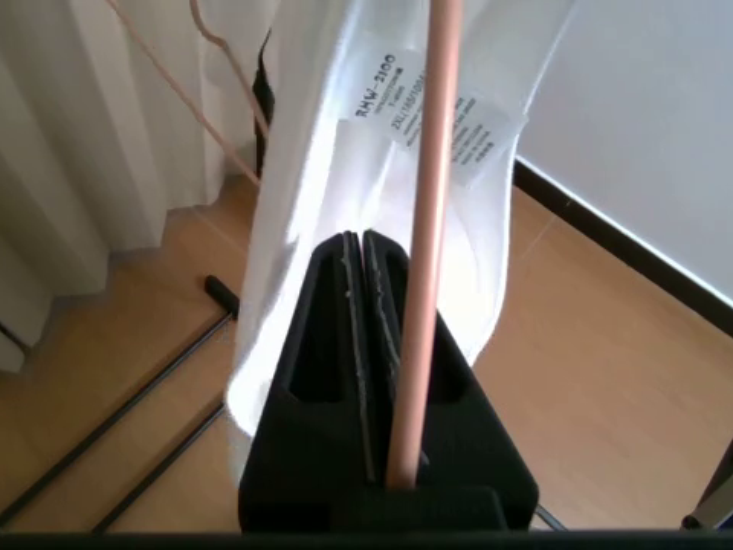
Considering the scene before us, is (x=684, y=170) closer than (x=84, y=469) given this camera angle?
No

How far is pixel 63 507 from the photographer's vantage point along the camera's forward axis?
1.016 metres

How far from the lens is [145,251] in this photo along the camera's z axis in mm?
1353

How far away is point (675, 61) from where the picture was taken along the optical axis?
1214 mm

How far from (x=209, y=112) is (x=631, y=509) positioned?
1.391 meters

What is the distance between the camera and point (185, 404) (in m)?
1.171

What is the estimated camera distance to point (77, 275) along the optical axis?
1131 mm

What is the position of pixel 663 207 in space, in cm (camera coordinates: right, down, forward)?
(82.5, -19.0, 146.2)

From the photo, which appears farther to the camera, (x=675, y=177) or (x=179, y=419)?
(x=675, y=177)

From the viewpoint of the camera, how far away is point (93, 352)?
1.188 m

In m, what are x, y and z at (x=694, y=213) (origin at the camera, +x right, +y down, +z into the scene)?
(0.880, -0.167, 1.421)

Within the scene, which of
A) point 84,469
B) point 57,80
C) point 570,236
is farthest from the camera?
point 570,236

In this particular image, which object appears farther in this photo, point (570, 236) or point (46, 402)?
point (570, 236)

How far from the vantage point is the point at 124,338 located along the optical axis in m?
1.219

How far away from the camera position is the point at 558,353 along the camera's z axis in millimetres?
1445

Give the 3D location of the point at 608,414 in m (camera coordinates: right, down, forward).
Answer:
(0.639, 0.372, 1.376)

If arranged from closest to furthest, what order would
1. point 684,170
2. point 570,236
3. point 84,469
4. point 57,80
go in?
point 57,80
point 84,469
point 684,170
point 570,236

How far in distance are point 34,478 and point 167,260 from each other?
617mm

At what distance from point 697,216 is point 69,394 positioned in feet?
5.538

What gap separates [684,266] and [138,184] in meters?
1.526

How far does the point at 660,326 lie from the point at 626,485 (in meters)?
0.504

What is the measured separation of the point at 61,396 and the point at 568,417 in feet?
4.213

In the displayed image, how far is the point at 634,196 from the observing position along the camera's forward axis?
59.03 inches
